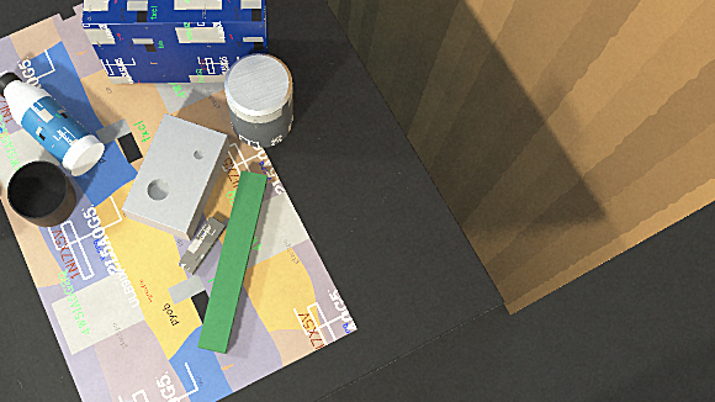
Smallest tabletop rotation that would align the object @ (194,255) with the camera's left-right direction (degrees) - 58°
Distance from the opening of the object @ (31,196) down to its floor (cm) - 4.1 cm
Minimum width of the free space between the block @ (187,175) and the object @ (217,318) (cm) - 2.6 cm
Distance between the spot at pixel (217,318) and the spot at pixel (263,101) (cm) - 24.3 cm
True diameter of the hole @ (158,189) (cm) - 2.5 cm
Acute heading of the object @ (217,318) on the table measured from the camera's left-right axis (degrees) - 79°
